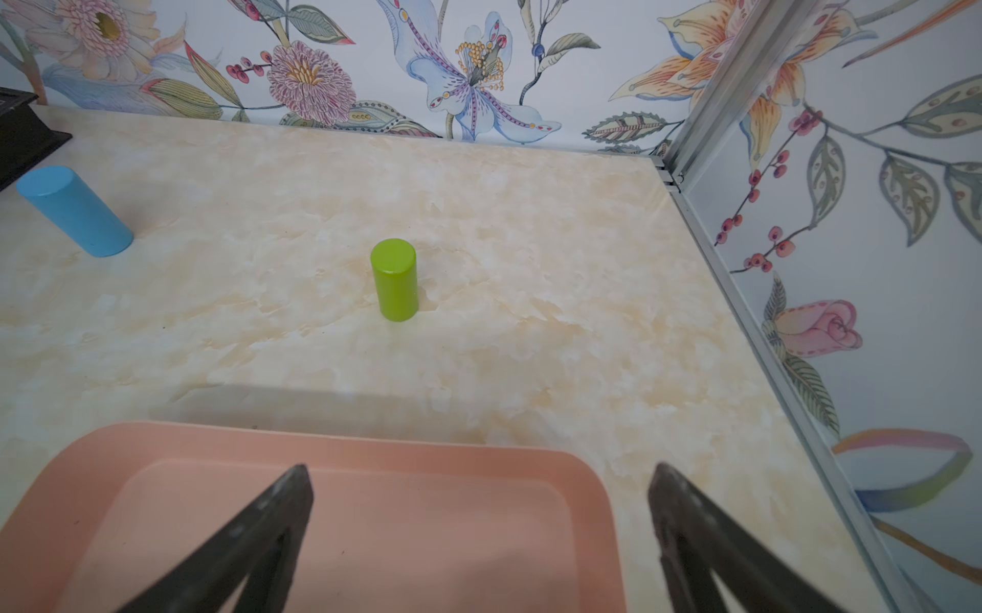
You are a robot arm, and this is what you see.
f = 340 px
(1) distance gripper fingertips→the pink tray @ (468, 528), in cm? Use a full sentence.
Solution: The Euclidean distance from the gripper fingertips to the pink tray @ (468, 528) is 12.4 cm.
